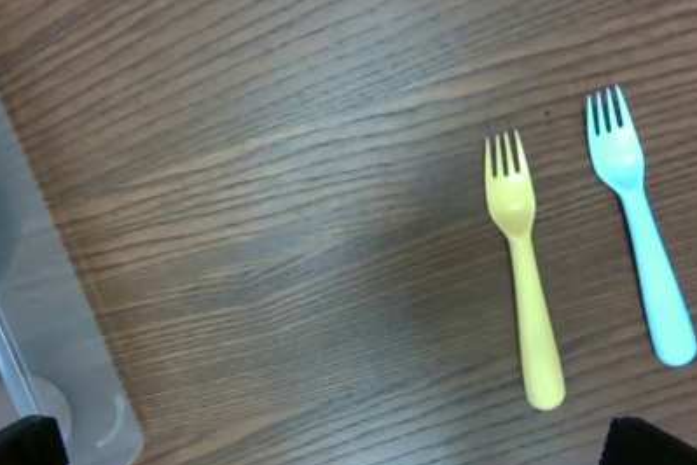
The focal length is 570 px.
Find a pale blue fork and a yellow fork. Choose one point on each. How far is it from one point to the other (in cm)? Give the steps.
Pale blue fork: at (614, 138), depth ≈ 29.8 cm
Yellow fork: at (509, 186), depth ≈ 30.9 cm
Difference in the image plane ≈ 5.8 cm
Depth difference = 30.9 - 29.8 = 1.1 cm
Distance = sqrt(difference in the image plane^2 + depth difference^2) = sqrt(5.8^2 + 1.1^2) = 5.9 cm
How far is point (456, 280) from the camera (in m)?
0.328
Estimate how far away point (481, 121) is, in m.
0.313
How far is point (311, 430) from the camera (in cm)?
35.3
